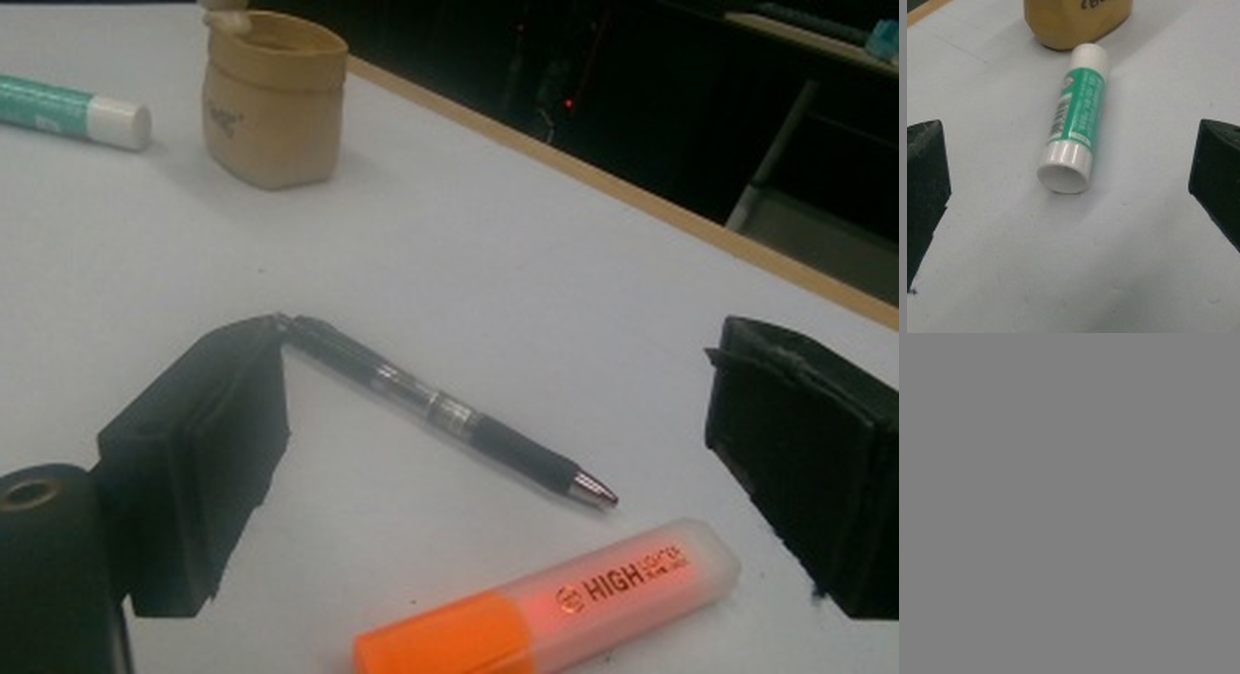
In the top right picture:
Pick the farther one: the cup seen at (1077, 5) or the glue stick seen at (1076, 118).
The cup
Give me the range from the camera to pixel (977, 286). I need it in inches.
6.0 in
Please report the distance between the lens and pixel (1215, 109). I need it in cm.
19.0 cm
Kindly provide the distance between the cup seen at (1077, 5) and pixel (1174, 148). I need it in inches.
4.8 in
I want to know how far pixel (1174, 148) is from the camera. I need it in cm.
17.9 cm
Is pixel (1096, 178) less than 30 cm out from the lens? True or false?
True
